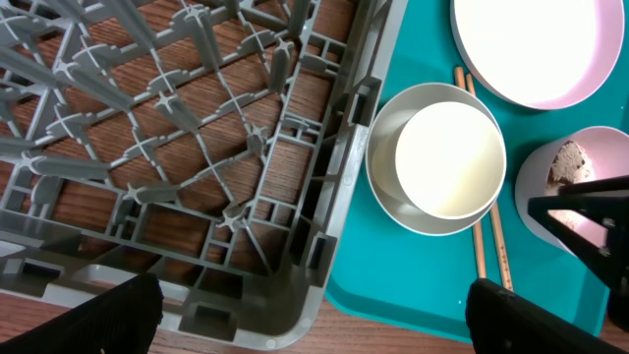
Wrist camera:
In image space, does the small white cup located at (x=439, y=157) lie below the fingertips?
no
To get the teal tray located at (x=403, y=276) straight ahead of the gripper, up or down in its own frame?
down
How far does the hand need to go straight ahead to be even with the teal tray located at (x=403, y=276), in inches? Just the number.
6.0
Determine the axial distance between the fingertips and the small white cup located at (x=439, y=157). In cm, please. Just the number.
12.2
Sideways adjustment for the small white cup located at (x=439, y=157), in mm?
82 right
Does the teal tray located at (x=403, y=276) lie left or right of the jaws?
right
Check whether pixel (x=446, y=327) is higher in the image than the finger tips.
no
